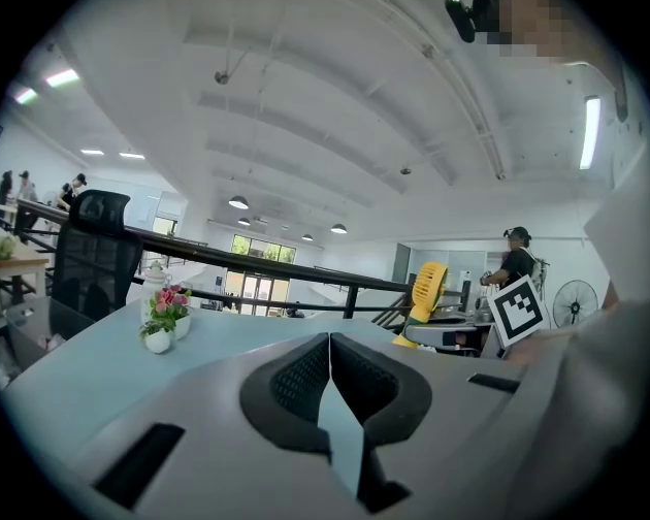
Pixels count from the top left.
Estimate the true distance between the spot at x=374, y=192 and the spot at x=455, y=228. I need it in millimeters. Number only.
2579

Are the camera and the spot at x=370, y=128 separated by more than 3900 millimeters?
Nope

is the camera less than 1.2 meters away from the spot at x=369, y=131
Nope

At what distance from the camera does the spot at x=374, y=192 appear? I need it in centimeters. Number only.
455.8

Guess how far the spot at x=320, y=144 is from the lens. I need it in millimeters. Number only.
2872

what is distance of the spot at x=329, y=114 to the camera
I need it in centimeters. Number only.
216.5

